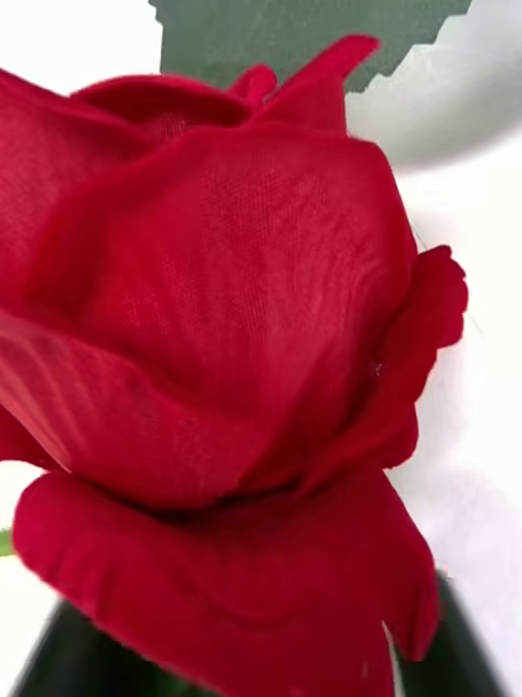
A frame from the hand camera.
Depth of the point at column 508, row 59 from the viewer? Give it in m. 0.120 m
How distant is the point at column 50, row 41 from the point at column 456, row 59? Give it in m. 0.097 m
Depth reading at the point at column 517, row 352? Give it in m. 0.115 m
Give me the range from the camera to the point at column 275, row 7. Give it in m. 0.117 m
